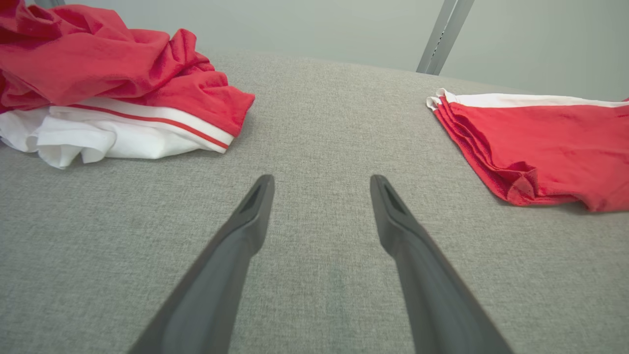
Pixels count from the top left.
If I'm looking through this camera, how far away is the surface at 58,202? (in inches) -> That's 6.0 inches.
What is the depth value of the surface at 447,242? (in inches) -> I'd say 6.5 inches.
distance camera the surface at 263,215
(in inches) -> Roughly 3.4 inches from the viewpoint.
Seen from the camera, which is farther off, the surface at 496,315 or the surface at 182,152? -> The surface at 182,152 is more distant.
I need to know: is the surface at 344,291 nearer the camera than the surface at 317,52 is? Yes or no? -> yes
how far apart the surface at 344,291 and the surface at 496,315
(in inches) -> Looks like 3.7 inches.
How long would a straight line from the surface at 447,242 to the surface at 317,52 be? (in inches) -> 24.9 inches or so.
